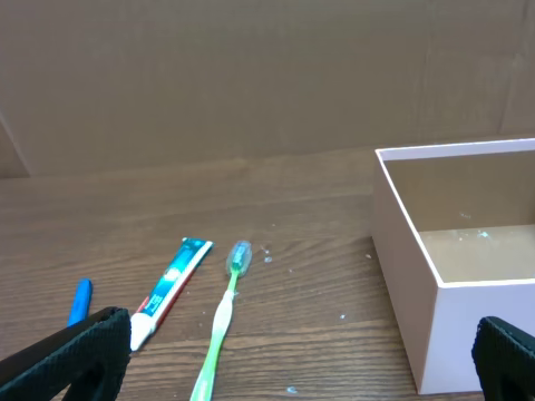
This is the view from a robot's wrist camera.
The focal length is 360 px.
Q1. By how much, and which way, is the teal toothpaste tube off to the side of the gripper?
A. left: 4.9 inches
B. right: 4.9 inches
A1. A. left: 4.9 inches

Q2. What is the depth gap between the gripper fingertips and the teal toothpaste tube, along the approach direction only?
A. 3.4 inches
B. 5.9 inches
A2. B. 5.9 inches

